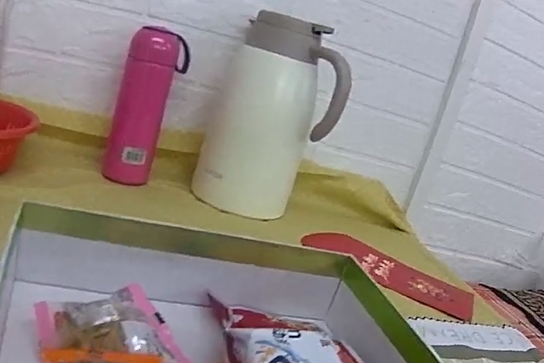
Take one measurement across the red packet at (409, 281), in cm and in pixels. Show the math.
Real size: about 22.8 cm
Opposite edges: (310, 235), (472, 311)
Apparent size = sqrt((472 - 310)^2 + (311 - 235)^2) = 179 px
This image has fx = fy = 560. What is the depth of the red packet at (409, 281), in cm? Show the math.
Distance from the camera = focal length * real size / apparent size = 560 * 22.8 / 179 = 71.3 cm
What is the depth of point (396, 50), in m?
0.81
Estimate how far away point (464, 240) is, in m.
0.99
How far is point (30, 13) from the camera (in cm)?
66.3
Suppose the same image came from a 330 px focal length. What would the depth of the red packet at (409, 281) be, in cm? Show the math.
Distance from the camera = focal length * real size / apparent size = 330 * 22.8 / 179 = 42.0 cm
